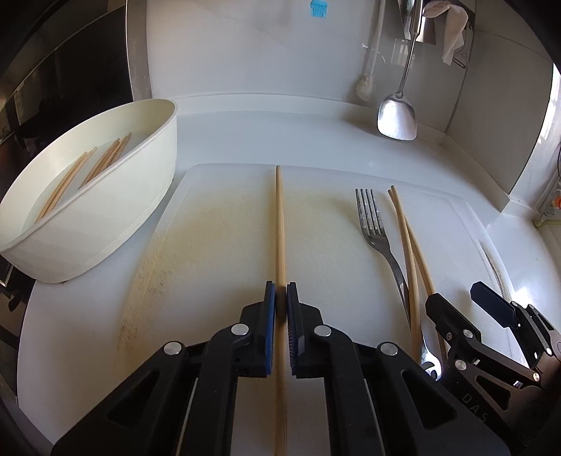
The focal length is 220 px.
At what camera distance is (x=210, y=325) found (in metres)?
0.116

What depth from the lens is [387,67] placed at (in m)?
0.315

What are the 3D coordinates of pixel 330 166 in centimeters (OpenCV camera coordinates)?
(6.3, -8.5, 25.6)

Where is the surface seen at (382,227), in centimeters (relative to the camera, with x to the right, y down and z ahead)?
(8.9, -0.6, 17.5)

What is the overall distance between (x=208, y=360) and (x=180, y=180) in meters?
0.208

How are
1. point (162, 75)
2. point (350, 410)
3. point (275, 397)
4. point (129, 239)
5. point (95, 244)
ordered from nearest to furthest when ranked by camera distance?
point (350, 410), point (275, 397), point (95, 244), point (129, 239), point (162, 75)

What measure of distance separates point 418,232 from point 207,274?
0.631ft

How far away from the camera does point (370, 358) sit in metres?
0.063

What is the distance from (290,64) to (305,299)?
1.410 feet

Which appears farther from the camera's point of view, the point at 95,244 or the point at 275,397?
the point at 95,244

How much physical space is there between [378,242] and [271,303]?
0.112 metres

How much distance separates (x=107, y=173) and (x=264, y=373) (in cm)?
14.4

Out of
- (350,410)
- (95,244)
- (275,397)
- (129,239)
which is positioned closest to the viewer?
(350,410)

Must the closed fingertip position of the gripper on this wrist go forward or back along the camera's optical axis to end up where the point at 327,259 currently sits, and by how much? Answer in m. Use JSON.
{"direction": "forward", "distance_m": 0.023}

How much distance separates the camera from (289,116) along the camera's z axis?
377 mm

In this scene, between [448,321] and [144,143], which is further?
[144,143]

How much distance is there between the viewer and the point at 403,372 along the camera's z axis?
50 mm

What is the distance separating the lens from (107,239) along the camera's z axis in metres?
0.130

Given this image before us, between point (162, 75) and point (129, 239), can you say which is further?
point (162, 75)

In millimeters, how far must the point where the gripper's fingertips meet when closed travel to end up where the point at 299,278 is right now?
18

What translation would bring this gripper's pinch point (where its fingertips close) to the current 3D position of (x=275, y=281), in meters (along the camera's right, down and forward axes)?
(-0.003, -0.004, 0.009)

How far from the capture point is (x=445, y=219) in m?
0.201

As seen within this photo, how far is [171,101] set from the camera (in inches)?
7.82

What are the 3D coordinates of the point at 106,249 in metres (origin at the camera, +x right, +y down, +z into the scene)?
(-0.144, 0.012, 0.134)

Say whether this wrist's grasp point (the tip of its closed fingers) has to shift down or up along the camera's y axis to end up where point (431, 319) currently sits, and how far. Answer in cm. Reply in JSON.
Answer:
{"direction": "down", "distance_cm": 2.5}

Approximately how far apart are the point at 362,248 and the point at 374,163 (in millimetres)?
178

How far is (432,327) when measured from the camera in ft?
0.382
